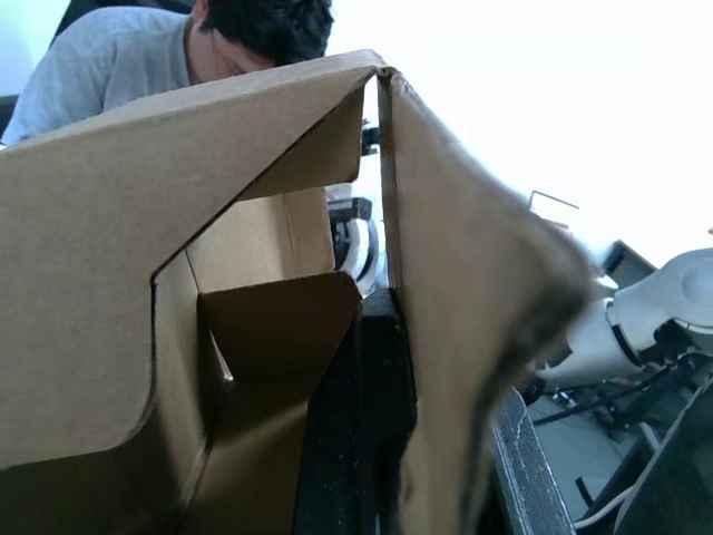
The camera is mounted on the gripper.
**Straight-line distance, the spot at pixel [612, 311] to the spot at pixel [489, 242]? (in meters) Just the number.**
0.330

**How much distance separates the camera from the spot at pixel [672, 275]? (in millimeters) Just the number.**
304

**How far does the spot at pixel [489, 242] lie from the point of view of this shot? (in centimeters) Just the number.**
5.3

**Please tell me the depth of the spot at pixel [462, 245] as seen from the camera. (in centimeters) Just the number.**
6.0

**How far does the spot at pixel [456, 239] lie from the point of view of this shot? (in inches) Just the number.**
2.4

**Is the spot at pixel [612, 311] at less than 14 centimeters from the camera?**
Nope.

